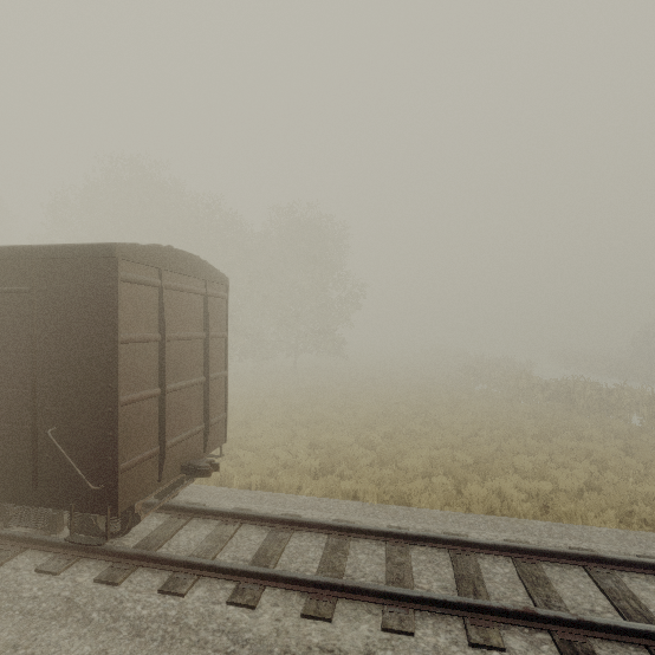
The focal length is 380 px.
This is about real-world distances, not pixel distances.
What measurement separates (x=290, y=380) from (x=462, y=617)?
23.7 meters

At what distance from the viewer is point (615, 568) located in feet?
19.2

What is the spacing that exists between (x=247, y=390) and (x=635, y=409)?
20.8m

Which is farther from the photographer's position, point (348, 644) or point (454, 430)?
point (454, 430)

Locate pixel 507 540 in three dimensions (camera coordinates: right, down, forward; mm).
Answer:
(3185, 3787, 6596)

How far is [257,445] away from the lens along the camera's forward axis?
12529 millimetres

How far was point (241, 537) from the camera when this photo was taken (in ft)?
21.7

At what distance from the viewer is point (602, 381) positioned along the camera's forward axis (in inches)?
1366

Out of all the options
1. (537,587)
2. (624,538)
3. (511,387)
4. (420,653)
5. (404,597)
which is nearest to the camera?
(420,653)

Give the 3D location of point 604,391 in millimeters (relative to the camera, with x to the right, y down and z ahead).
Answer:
(14752, 3469, 20197)

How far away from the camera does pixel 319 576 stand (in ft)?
17.2

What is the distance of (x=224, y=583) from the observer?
5.39 metres

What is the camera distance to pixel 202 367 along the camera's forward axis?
7.35m

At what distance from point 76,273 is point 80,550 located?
442 centimetres

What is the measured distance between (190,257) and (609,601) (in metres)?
8.33

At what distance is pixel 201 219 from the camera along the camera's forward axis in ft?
94.1

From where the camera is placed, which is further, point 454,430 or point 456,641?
point 454,430

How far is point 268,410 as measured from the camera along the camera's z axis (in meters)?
17.5

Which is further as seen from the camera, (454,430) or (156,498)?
(454,430)

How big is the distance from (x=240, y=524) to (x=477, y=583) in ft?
13.5

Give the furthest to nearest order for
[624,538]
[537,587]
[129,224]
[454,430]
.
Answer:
1. [129,224]
2. [454,430]
3. [624,538]
4. [537,587]

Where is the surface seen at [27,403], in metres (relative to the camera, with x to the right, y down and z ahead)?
(-4.25, 1.09, 5.28)
